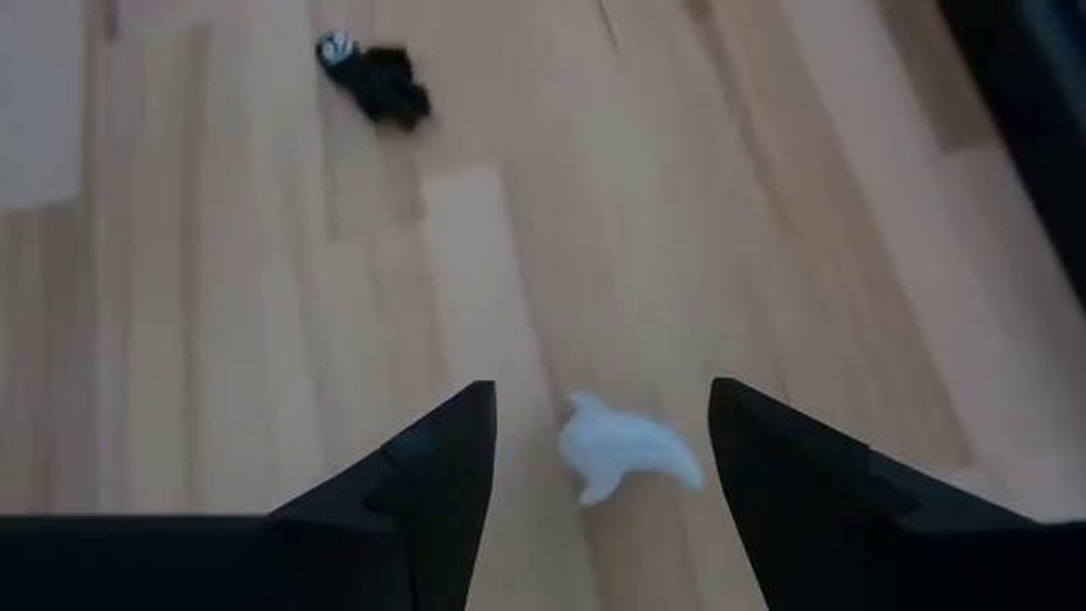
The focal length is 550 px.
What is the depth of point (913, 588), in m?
0.054
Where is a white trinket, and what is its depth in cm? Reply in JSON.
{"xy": [626, 454], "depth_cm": 12.7}
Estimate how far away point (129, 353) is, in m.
0.147
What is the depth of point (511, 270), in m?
0.149
